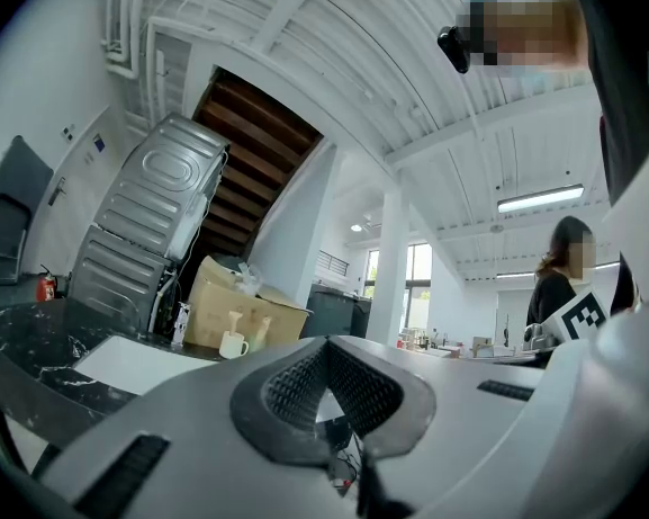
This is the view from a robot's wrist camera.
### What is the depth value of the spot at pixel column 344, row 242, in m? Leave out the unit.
4.265

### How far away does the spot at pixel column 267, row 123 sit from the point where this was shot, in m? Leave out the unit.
1.384

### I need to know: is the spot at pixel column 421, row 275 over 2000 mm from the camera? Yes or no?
yes

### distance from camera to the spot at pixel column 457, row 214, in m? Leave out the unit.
2.425

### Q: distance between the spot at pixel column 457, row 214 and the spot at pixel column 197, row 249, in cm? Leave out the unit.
417.4

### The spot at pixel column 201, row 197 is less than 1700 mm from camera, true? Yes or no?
yes

